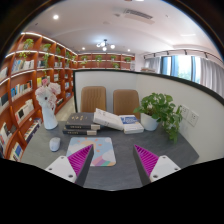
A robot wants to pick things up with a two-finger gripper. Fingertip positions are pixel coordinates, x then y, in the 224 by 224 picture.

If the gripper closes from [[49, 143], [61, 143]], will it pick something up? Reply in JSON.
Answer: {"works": true}

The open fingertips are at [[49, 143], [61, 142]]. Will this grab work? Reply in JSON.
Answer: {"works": true}

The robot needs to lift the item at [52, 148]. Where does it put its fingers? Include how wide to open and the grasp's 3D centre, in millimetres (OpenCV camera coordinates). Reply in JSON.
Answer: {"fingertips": [[49, 145], [61, 145]], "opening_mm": 90, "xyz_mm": [-336, 198, 403]}

